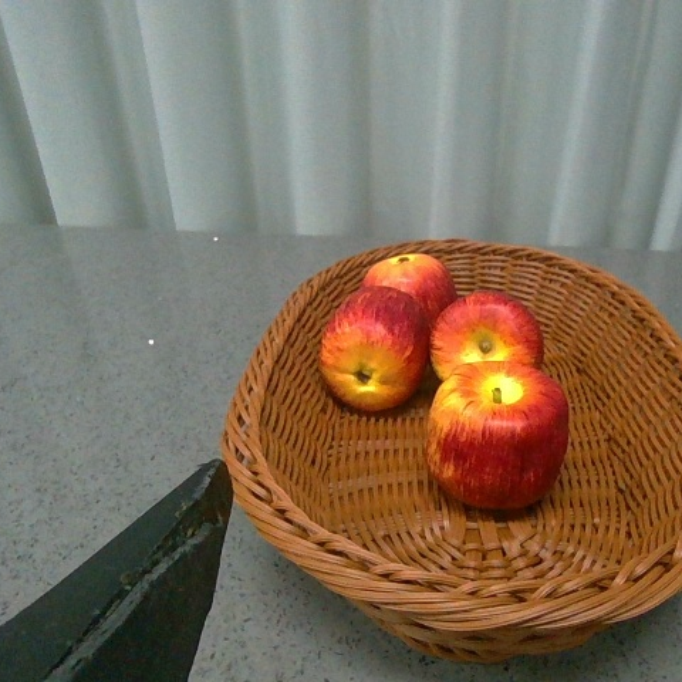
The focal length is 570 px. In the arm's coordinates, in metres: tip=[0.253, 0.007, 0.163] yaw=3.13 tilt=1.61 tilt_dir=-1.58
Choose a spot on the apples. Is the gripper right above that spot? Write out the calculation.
Apples: at (498, 434)
Spot straight below the gripper: below the picture
Offset right in the picture ≈ 0.031 m
Offset up in the picture ≈ 0.120 m
Picture right, in the arm's axes = (cos(yaw), sin(yaw)) = (cos(3.13), sin(3.13)) = (-1.000, 0.012)
Picture up, in the arm's axes = (-sin(yaw), cos(yaw)) = (-0.012, -1.000)
Move = offset right × picture right + offset up × picture up = 0.031 × (-1.000, 0.012) + 0.120 × (-0.012, -1.000) = (-0.032, -0.120) m
Goal = tip + move = (0.253, 0.007) + (-0.032, -0.120) = (0.221, -0.113) m
Length of the move = √((-0.032)² + (-0.120)²) = 0.124 m
Lined up (within 0.02 m)? 0.124 ≥ 0.02, so no
